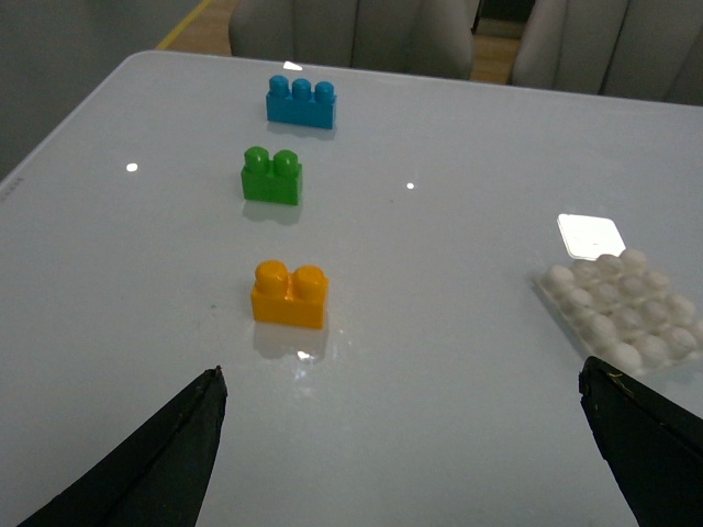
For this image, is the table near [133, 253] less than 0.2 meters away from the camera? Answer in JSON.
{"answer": false}
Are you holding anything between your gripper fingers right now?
No, there's nothing held between my gripper fingers.
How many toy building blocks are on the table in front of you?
Three blocks
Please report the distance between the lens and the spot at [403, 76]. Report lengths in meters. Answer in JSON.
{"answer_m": 0.785}
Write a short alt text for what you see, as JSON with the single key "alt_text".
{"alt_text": "Toy building blocks and a pale, bumpy object on a shiny white table, with dark gripper fingers in the foreground"}
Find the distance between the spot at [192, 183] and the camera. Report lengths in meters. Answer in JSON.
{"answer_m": 0.540}
